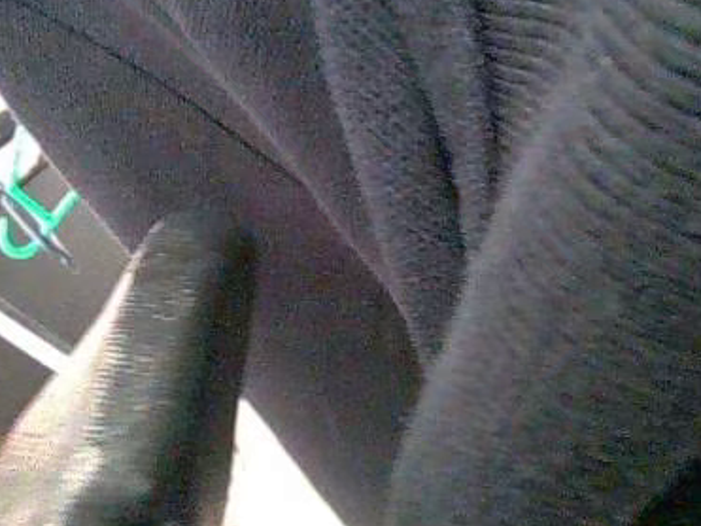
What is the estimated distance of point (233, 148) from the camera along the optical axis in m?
0.115

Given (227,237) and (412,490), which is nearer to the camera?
(412,490)

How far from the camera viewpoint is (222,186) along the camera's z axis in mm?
121

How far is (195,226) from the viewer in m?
0.086

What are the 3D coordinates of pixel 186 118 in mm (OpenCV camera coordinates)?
(-26, -23, 118)

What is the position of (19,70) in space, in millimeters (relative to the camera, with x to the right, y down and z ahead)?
(-59, -34, 133)

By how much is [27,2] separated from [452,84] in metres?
0.096

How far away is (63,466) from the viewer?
5.7 cm

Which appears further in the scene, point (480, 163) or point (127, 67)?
point (127, 67)

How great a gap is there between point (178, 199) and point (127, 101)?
18mm

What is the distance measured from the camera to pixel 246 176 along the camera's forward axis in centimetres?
11.7

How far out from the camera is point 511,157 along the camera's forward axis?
5.9 centimetres

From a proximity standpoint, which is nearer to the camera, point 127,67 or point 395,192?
point 395,192

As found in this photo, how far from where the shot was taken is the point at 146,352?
6.6 cm

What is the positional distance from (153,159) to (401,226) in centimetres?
7.1

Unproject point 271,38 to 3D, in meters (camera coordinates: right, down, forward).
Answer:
(-0.009, -0.025, 0.084)

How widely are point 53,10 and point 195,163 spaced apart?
0.036 meters

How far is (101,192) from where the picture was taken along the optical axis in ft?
0.458

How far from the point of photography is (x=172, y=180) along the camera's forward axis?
127 millimetres

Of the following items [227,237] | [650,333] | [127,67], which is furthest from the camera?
[127,67]

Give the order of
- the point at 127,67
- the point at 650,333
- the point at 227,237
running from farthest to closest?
the point at 127,67
the point at 227,237
the point at 650,333

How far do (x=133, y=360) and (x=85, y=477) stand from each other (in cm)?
1.1
